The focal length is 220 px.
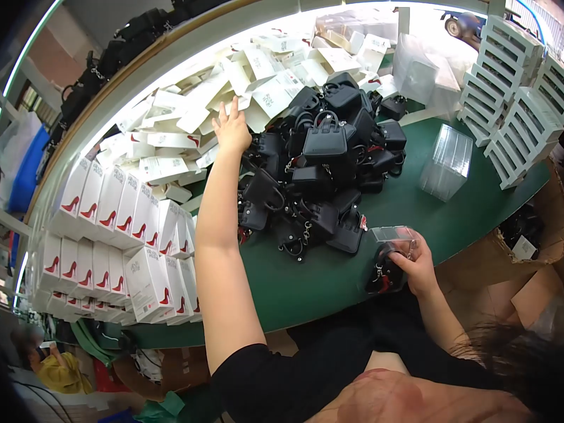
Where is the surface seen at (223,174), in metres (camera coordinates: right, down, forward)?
(-0.106, -0.067, 0.380)

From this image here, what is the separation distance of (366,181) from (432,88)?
14.80 inches

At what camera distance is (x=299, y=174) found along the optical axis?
1.400 ft

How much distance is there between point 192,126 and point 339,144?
0.374 m

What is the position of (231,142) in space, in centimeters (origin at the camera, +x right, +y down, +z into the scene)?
(-10.2, -13.6, 40.9)

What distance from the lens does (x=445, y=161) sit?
352mm

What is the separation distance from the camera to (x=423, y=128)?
1.765 ft

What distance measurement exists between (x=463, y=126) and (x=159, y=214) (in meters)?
0.951

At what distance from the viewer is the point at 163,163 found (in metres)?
0.564

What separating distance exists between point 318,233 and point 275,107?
35.1cm

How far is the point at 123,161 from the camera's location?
1.881ft

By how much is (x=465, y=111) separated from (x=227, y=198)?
28.65 inches

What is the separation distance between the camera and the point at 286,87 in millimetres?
527

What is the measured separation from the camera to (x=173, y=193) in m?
0.613

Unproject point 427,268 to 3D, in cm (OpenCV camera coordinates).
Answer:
(25.3, 10.0, 30.9)

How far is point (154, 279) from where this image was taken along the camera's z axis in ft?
1.169

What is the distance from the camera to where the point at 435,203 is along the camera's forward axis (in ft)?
1.571
